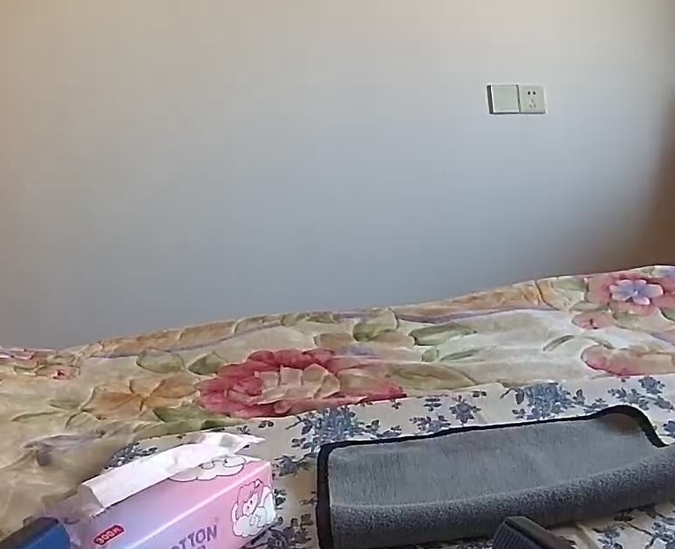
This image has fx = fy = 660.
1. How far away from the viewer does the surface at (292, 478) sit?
approx. 542 mm
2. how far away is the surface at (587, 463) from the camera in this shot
approx. 499 mm
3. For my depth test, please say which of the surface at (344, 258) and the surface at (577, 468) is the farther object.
the surface at (344, 258)
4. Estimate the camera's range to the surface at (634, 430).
approx. 544 mm
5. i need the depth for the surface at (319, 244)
approx. 1863 mm
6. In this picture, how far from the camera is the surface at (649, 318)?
approx. 1006 mm
